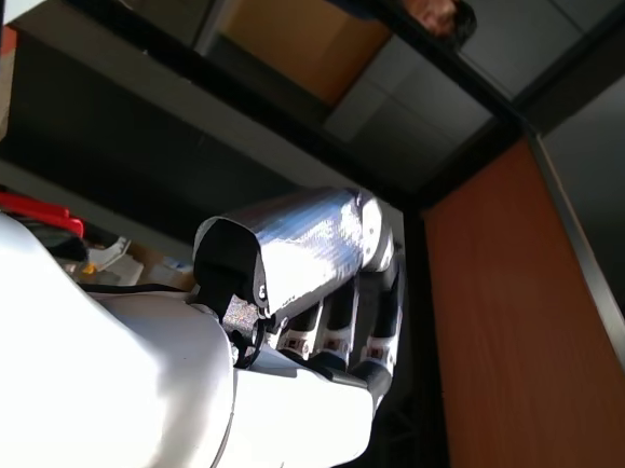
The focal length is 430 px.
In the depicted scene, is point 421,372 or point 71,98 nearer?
point 421,372

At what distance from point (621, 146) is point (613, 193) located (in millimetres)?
299

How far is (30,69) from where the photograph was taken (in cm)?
231.0

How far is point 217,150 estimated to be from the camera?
8.184 feet

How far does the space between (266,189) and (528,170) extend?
2.095 meters

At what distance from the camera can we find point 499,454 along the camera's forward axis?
52.7 cm

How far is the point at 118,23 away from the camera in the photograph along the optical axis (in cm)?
72.0

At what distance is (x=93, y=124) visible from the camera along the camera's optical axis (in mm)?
2515

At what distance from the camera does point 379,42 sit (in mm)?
2254

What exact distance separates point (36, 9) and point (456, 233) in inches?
85.21

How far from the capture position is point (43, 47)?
2179 millimetres

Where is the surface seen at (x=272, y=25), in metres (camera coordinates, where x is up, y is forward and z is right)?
(1.129, 2.298, -0.215)

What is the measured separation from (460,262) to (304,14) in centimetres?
192.9

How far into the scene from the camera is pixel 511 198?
0.696 metres

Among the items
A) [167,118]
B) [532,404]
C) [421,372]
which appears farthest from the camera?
[167,118]

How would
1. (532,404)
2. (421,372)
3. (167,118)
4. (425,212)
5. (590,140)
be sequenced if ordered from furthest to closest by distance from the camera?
(167,118), (590,140), (425,212), (421,372), (532,404)

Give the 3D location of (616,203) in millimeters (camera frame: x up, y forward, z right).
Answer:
(162, 2166, 1600)

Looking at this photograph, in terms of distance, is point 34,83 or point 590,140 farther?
point 34,83

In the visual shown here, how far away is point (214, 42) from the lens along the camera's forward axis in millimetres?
2426

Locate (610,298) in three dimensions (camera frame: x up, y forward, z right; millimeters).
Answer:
(-76, 488, 353)

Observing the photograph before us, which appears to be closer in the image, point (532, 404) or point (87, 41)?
point (532, 404)

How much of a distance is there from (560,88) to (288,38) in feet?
4.658

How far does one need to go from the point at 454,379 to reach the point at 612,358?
252 millimetres
